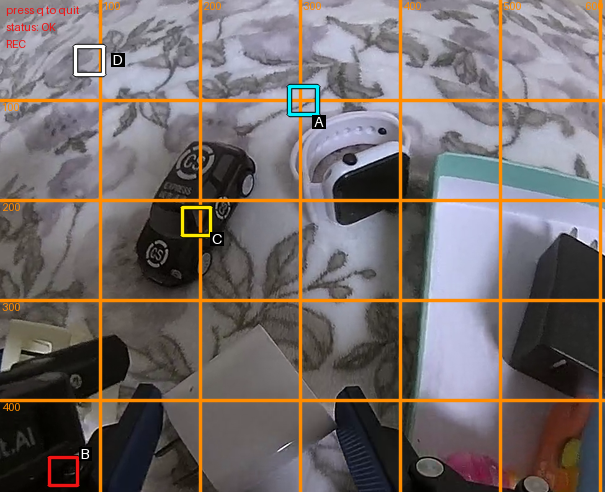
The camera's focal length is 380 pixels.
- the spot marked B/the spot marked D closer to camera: The spot marked B
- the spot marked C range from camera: 6.0 in
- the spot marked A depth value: 8.1 in
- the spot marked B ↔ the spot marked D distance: 13.1 in
